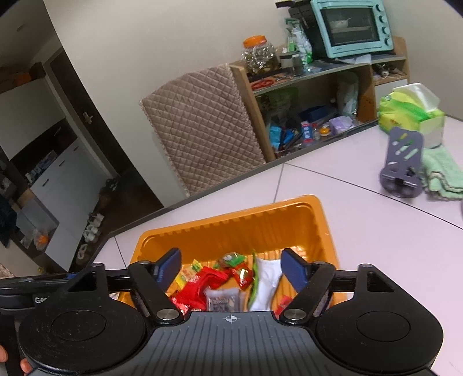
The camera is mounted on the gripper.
[request] So how far is the grey phone stand at column 402, row 167 from the point at column 187, row 16?
[reply] 44.9 inches
[request] Give the depth of the point at column 51, row 266 relative to the camera.
[reply] 57.8 inches
[request] Checking: how far is the point at column 143, row 195 from my camera right now?
[reply] 87.9 inches
[request] distance from camera to the orange tray at column 231, row 228?
[reply] 11.4 inches
[request] I need to know if the grey phone stand at column 402, row 167 is closer than 20 inches to the camera.
[reply] Yes
[request] Quick one: depth of the green-wrapped candy at column 231, row 258?
[reply] 11.1 inches
[request] Depth reading at the point at column 298, row 97?
[reply] 44.0 inches
[request] In this picture, how far from the camera is the point at column 340, row 194?
[reply] 12.8 inches
